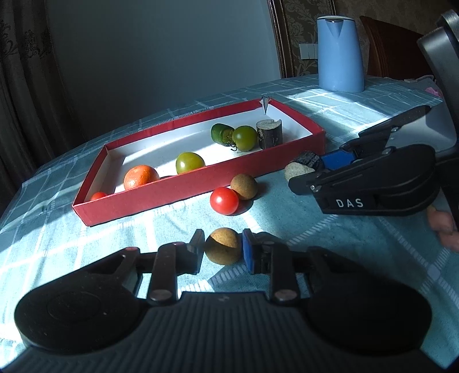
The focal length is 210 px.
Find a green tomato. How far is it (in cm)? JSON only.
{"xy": [188, 161], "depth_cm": 23.9}
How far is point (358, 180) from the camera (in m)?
0.112
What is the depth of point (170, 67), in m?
1.001
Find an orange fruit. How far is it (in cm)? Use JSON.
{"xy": [139, 175], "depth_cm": 22.7}
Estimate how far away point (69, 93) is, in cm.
95.1
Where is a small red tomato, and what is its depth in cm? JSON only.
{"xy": [223, 198], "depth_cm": 19.3}
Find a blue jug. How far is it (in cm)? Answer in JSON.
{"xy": [340, 64], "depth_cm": 46.4}
